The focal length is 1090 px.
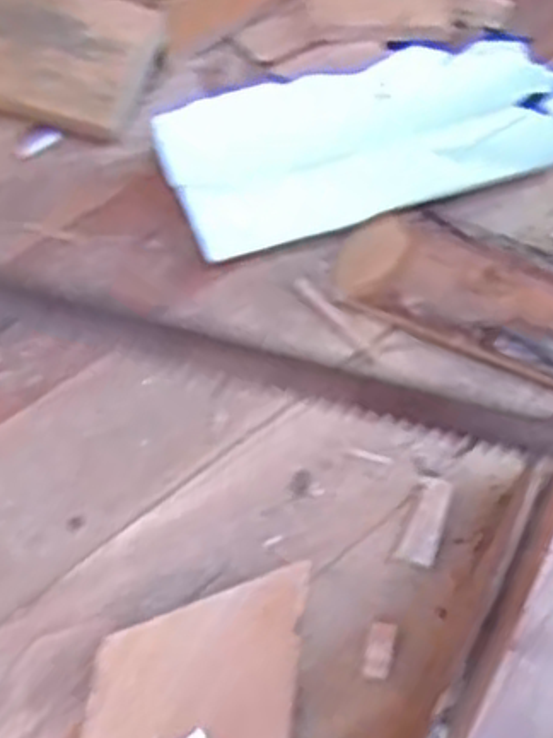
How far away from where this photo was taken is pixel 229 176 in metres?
0.65

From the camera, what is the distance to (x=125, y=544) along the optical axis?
0.57 metres

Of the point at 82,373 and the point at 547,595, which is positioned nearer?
the point at 547,595

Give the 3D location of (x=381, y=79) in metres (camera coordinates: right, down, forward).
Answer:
(0.068, -0.185, 0.700)

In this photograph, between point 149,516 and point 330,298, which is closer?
point 149,516

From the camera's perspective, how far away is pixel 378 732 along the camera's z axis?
1.653 ft

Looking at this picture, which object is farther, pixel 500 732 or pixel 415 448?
pixel 415 448

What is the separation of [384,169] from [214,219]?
0.11 m

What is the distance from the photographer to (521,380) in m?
0.60

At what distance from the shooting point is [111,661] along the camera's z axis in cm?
52.2

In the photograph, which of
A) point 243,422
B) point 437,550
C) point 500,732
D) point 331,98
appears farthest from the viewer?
point 331,98

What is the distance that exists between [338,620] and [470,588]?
2.66 inches

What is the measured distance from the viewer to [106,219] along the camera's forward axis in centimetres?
67.7

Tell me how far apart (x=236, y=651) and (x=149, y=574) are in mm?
72

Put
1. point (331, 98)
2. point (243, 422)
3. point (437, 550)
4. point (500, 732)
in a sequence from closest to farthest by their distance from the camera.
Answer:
1. point (500, 732)
2. point (437, 550)
3. point (243, 422)
4. point (331, 98)

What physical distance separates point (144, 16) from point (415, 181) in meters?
0.22

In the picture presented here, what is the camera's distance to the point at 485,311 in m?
0.61

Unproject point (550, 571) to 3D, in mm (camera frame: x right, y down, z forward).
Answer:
(118, 88, 463)

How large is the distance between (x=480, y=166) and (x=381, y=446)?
0.594 ft

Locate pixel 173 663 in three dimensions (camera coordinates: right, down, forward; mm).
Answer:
(-47, 136, 512)

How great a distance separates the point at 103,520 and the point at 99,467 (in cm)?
3.0

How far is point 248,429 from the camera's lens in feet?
1.97

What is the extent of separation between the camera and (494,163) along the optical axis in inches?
25.01
